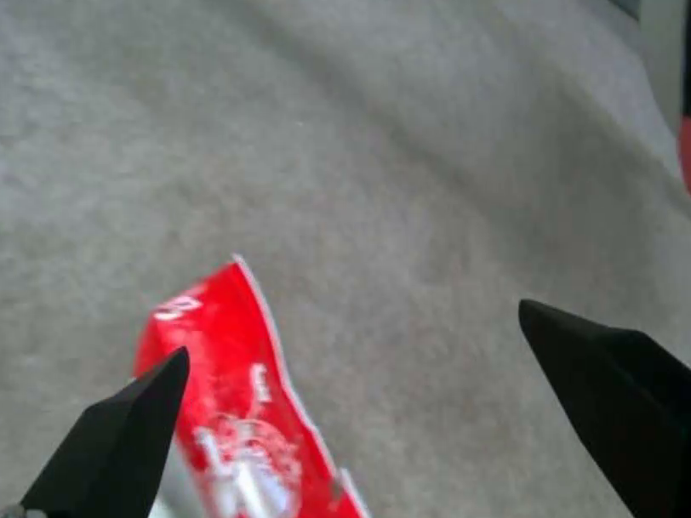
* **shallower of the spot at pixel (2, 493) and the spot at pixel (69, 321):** the spot at pixel (2, 493)
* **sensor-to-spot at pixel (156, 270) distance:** 0.206 metres
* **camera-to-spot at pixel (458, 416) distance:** 0.265 metres
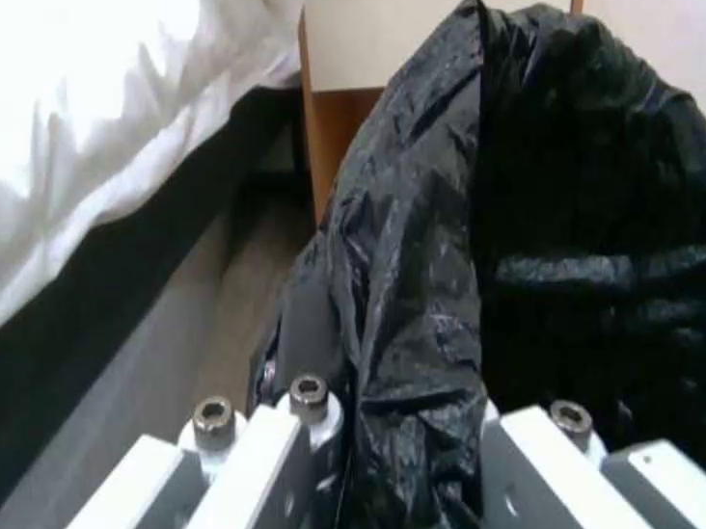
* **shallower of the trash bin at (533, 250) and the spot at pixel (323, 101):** the trash bin at (533, 250)
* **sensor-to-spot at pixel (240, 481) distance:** 0.074 metres
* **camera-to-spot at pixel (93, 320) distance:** 0.396 metres
